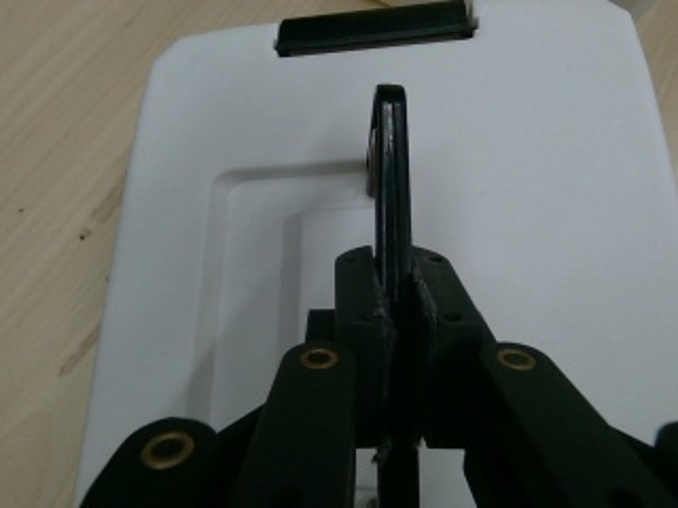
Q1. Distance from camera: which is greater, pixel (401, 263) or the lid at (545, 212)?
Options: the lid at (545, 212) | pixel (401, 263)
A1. the lid at (545, 212)

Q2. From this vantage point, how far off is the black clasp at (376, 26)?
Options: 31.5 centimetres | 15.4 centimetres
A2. 15.4 centimetres

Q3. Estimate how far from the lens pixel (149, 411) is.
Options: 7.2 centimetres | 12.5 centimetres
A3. 12.5 centimetres

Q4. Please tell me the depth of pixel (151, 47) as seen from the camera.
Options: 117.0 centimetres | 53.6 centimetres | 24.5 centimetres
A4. 24.5 centimetres

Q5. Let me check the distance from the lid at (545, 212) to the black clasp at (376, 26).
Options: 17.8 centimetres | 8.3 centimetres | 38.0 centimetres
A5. 8.3 centimetres

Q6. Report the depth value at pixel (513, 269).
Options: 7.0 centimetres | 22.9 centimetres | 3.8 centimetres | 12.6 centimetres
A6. 12.6 centimetres

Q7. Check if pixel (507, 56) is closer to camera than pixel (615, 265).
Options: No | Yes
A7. No

